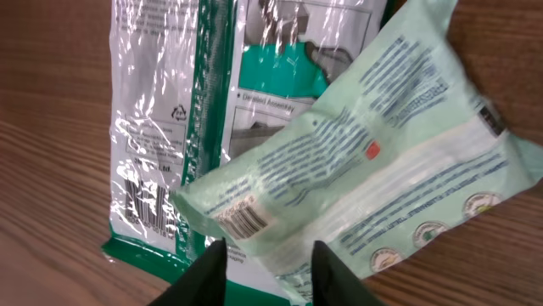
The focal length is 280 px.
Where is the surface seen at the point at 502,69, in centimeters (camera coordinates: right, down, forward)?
(8.7, -3.1, 10.2)

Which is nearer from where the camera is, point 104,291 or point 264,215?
point 264,215

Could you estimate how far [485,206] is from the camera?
106mm

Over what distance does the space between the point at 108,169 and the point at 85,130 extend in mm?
31

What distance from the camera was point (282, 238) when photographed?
11.7cm

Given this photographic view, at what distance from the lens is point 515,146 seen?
10.2 cm

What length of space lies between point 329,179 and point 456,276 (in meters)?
0.08

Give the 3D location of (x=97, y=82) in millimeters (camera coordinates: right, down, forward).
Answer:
(-108, -44, 173)

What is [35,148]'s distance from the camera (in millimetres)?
209

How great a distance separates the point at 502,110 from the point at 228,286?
0.15 meters

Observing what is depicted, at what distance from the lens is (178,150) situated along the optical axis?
15.0cm

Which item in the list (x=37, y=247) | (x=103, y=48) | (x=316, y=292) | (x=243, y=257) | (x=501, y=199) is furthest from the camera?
(x=37, y=247)

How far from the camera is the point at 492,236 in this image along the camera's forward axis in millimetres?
115

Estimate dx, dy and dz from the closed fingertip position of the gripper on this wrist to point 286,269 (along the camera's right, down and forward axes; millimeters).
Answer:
(8, 18, 30)

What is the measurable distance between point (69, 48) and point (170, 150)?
0.333 ft

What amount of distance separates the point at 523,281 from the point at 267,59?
144 mm

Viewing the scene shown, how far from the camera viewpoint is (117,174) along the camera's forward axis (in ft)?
0.54

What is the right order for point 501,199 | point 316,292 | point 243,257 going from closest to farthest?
point 316,292 → point 501,199 → point 243,257

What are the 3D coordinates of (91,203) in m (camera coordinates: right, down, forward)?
(-0.130, 0.038, 0.200)

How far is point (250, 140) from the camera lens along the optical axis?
5.41 inches

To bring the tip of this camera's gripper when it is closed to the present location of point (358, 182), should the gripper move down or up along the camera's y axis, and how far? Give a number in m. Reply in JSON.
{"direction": "up", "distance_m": 0.023}

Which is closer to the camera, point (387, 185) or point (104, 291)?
point (387, 185)

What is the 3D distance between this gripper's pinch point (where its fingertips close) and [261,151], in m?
0.04

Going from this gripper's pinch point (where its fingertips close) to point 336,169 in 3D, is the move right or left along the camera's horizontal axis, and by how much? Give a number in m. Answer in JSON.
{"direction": "right", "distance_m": 0.026}

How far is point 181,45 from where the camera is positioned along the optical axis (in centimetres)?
13.5

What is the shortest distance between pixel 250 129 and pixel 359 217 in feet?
0.21

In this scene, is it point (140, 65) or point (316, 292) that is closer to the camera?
point (316, 292)
